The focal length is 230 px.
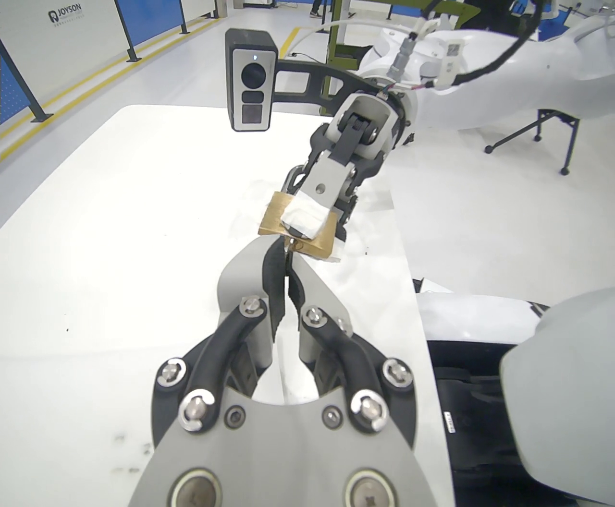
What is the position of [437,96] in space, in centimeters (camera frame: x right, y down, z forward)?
(14.7, -16.1, 22.0)

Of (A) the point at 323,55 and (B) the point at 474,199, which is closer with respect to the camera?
(B) the point at 474,199

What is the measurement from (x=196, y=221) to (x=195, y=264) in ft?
0.24

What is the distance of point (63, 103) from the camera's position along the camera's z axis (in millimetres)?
1886

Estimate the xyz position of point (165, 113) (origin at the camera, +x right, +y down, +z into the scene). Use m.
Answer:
(-0.284, -0.321, 0.499)

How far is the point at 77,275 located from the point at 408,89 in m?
0.40

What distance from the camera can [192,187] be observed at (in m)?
0.37

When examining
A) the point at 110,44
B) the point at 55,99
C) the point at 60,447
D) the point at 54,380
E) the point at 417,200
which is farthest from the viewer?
the point at 110,44

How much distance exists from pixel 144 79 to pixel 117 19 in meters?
1.09

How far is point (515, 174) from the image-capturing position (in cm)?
159.6

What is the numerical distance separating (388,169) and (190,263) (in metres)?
1.59

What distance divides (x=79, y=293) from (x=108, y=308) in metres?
0.05

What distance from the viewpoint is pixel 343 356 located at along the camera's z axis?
74 millimetres

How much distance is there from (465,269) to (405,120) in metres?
1.19

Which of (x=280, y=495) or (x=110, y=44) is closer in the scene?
(x=280, y=495)

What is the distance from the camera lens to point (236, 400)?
0.206ft

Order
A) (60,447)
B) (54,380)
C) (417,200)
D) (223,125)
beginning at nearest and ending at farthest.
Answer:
(60,447), (54,380), (223,125), (417,200)

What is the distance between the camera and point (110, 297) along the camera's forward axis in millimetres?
255

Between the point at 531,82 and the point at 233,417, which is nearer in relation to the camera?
the point at 233,417

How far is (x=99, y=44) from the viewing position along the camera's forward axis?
223.0 centimetres

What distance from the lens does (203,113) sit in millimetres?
509

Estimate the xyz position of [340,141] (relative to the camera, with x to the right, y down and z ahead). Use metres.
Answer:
(0.029, -0.066, 0.132)

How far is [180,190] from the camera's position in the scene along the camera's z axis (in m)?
0.36
